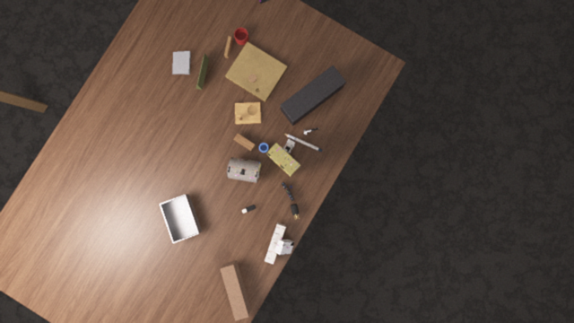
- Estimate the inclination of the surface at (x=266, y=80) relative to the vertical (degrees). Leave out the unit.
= 90
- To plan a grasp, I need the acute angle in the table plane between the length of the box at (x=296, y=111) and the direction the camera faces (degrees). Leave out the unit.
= 53
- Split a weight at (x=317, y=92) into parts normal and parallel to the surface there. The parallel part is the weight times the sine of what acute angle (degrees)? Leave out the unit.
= 0
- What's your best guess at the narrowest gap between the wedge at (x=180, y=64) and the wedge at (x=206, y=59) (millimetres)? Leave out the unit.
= 33
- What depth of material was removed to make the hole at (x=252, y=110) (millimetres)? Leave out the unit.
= 7
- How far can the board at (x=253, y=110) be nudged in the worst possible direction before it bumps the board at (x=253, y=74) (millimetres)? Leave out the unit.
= 12
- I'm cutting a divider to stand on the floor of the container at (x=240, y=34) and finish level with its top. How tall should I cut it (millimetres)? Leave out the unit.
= 31
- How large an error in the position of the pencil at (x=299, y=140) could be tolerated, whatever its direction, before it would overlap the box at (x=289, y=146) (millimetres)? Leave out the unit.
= 12
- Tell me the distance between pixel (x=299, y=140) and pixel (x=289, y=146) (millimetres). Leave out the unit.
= 73
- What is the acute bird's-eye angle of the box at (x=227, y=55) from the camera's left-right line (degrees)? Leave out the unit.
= 78
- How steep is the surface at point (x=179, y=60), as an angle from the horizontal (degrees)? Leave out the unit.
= 11
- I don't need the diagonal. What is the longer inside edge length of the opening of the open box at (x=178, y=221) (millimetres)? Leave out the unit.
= 138
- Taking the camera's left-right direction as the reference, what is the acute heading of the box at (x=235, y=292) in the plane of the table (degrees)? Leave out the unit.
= 73
